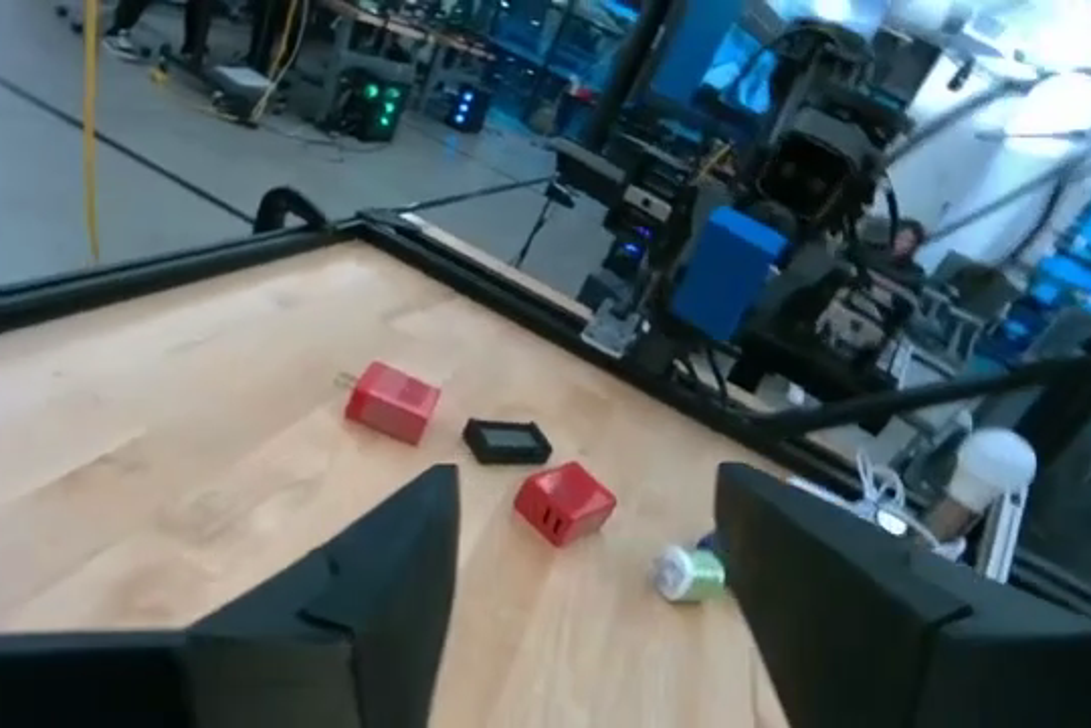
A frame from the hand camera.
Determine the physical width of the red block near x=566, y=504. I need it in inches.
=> 2.2 inches.
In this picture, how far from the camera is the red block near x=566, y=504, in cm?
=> 43.1 centimeters.
